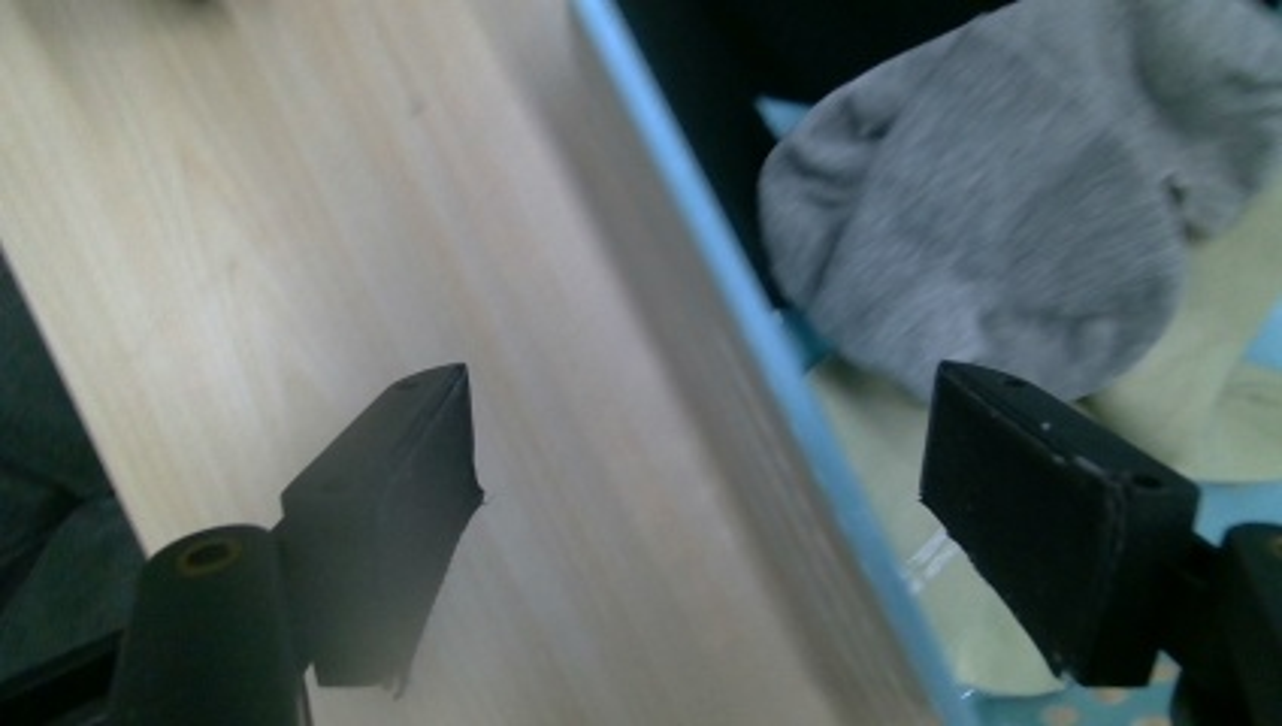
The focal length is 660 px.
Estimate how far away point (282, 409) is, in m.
0.219
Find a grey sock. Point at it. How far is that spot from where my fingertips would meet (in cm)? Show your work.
Where the fingertips would meet: at (691, 400), depth ~ 11.2 cm
Grey sock: at (990, 240), depth ~ 16.9 cm
Forward = object depth - fingertip depth = 16.9 - 11.2 = 5.7 cm
Right of the fingertips ~ 8.2 cm
Down from the fingertips ~ -3.8 cm
Distance = sqrt(forward**2 + right**2 + down**2) = sqrt(5.7**2 + 8.2**2 + (-3.8)**2) = 10.7 cm
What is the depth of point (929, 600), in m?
0.196
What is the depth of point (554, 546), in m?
0.213
